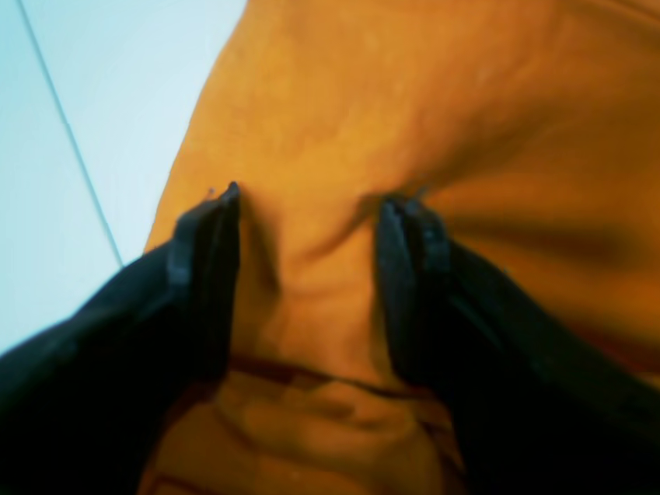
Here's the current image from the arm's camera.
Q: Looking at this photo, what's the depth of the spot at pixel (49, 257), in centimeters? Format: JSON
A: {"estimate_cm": 14.2}
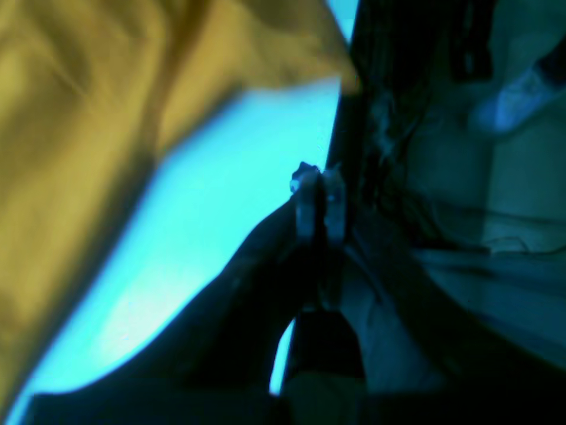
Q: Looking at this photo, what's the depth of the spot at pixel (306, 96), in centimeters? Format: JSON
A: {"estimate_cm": 15.3}
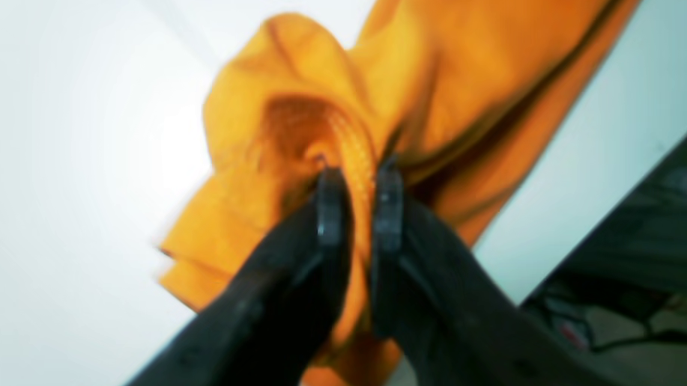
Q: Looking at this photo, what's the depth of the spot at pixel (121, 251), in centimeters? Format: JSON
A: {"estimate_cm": 17.9}
